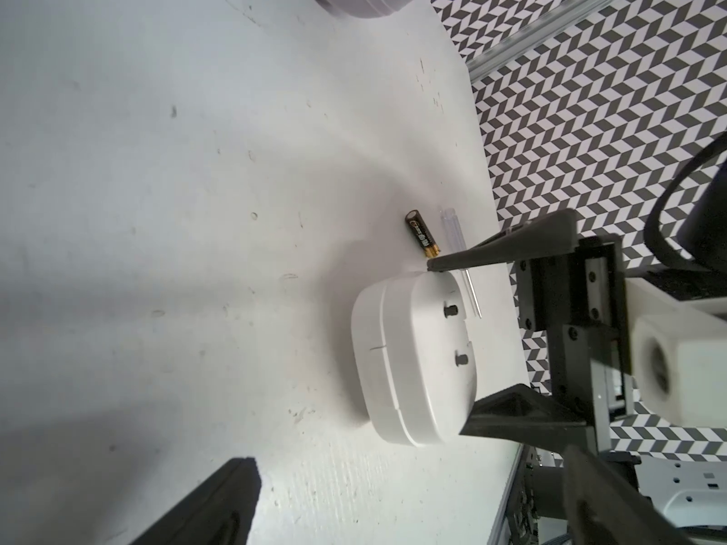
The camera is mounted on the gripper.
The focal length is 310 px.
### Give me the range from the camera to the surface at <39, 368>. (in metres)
0.086 metres

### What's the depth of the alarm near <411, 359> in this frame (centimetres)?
15.3 centimetres

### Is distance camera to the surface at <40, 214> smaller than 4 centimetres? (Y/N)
N

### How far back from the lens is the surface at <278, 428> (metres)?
0.141 metres

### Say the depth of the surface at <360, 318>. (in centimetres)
16.6 centimetres

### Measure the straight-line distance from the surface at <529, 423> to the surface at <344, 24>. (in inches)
12.9 inches

